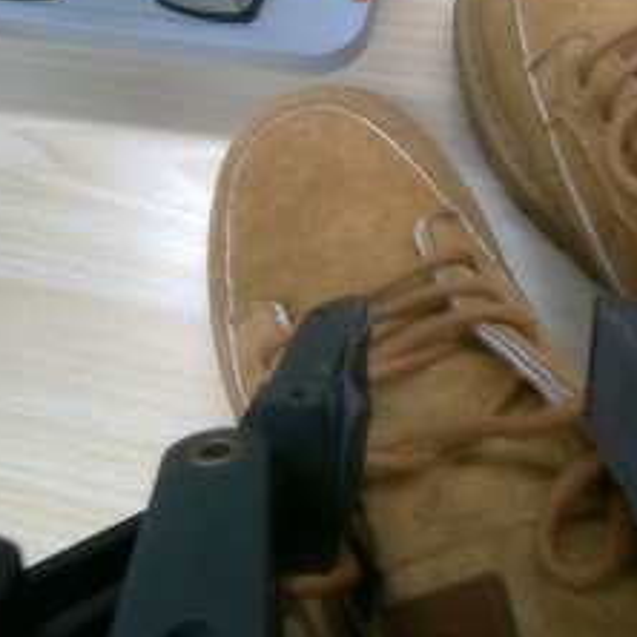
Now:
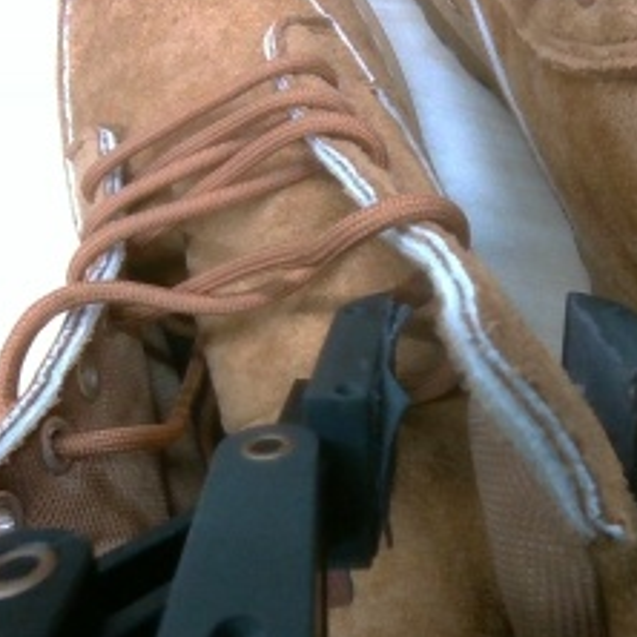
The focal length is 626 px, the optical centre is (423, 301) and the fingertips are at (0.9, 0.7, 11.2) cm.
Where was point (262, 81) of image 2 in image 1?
[422, 271]
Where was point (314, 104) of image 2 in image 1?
[469, 292]
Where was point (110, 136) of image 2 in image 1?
[280, 308]
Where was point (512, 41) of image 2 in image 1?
[624, 241]
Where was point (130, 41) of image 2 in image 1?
[293, 228]
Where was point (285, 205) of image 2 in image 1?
[444, 372]
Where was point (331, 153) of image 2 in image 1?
[498, 337]
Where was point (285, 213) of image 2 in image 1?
[444, 380]
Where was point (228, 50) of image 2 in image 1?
[381, 238]
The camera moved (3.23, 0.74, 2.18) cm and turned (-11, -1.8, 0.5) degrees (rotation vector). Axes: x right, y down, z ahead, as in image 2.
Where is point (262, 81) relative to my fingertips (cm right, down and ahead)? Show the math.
In image 1: (422, 271)
Lens distortion: small
With the camera's turn undone = (422, 271) rotated by (11, 1.8, -0.5) degrees = (441, 148)
Disparity in x = 441 - 262 = 179 px
Pixels from centre = 441 - 423 = 18 px
Depth = (focal length * move right - pixels from centre * move ahead) / disparity = (626 * 3.23 - 18 * 2.18) / 179 = (2021.98 - 39.24) / 179 = 1982.74 / 179 = 11.1 cm
Right of the camera = (x - centre x) * depth / focal length = (262 - 423) * 11.1 / 626 = -2.9 cm
Down from the camera = (y - centre y) * depth / focal length = (81 - 301) * 11.1 / 626 = -3.9 cm
From the fingertips = (right, down, depth) - fingertips = (-2.9, -3.9, 11.1) - (0.9, 0.7, 11.2) = (-3.8, -4.6, -0.1) cm
Between the fingers? no
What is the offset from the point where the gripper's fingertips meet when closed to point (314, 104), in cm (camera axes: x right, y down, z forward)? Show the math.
In image 1: (469, 292)
Lens distortion: small
With the camera's turn undone = (469, 292) rotated by (11, 1.8, -0.5) degrees = (489, 169)
Disparity in x = 489 - 314 = 175 px
Pixels from centre = 489 - 423 = 66 px
Depth = (focal length * move right - pixels from centre * move ahead) / disparity = (626 * 3.23 - 66 * 2.18) / 175 = (2021.98 - 143.88) / 175 = 1878.1 / 175 = 10.7 cm
Right of the camera = (x - centre x) * depth / focal length = (314 - 423) * 10.7 / 626 = -1.9 cm
Down from the camera = (y - centre y) * depth / focal length = (104 - 301) * 10.7 / 626 = -3.4 cm
From the fingertips = (right, down, depth) - fingertips = (-1.9, -3.4, 10.7) - (0.9, 0.7, 11.2) = (-2.8, -4.1, -0.5) cm
Between the fingers? no
